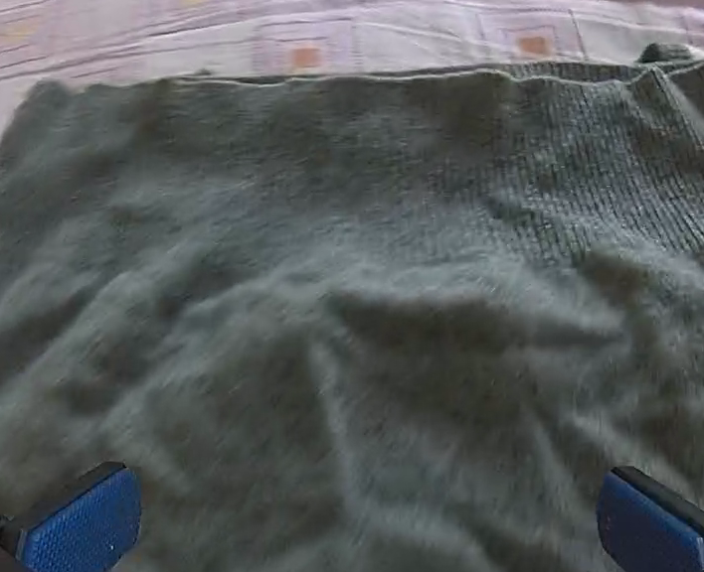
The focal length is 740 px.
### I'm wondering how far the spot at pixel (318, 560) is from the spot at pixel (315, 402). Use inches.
~1.6 inches

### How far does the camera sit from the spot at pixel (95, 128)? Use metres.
It's 0.244 metres away.

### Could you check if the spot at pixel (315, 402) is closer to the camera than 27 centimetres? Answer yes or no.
Yes

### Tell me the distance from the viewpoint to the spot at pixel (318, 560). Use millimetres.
Approximately 178 millimetres.

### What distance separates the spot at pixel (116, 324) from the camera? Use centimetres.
Close to 21.0 centimetres.

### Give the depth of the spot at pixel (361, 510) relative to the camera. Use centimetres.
Estimated at 18.5 centimetres.

